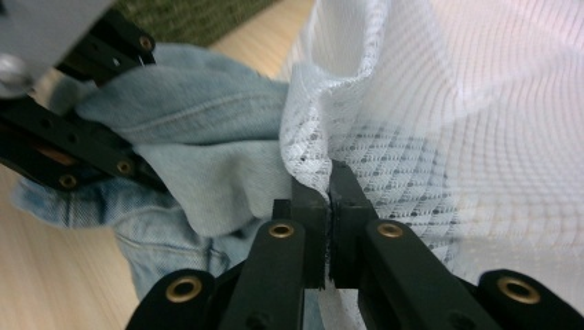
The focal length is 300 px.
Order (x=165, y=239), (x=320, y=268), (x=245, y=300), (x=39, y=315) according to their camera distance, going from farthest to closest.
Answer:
(x=39, y=315), (x=165, y=239), (x=320, y=268), (x=245, y=300)

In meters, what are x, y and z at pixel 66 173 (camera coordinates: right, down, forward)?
(-0.086, 0.004, 0.114)

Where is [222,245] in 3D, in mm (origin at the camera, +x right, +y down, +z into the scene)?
(-42, 49, 180)

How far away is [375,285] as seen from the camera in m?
0.069

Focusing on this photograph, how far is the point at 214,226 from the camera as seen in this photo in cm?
15.2

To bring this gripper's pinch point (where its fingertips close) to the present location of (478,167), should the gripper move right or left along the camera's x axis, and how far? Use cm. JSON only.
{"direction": "right", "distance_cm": 12.4}

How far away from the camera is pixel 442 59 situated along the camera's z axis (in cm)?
25.0

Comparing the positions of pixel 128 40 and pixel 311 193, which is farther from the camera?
pixel 128 40

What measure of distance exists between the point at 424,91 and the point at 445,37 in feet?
0.222

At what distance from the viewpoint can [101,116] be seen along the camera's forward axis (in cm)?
12.5

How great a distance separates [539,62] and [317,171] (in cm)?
27.5

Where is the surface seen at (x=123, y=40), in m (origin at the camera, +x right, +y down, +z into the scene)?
(-0.080, -0.059, 0.142)

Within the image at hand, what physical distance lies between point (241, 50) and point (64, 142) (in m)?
0.208

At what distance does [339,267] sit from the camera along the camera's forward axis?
8.0cm

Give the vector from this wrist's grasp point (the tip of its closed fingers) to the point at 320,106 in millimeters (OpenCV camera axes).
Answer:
(1, -27, -7)

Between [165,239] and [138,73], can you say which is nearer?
[138,73]

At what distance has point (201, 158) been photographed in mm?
131

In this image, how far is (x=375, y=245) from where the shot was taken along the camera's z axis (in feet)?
0.216

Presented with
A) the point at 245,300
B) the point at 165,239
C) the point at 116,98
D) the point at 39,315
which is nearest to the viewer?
the point at 245,300

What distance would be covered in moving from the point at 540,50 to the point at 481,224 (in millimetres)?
182

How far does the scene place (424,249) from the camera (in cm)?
6.4

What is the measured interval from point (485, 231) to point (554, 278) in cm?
4.8

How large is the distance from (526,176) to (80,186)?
0.876 ft

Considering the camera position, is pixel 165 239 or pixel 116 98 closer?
pixel 116 98

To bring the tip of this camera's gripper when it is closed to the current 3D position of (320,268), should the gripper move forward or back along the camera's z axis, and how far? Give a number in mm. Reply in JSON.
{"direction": "back", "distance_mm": 31}

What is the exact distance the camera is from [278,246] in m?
0.066

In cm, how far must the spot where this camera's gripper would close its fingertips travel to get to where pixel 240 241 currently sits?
8.7
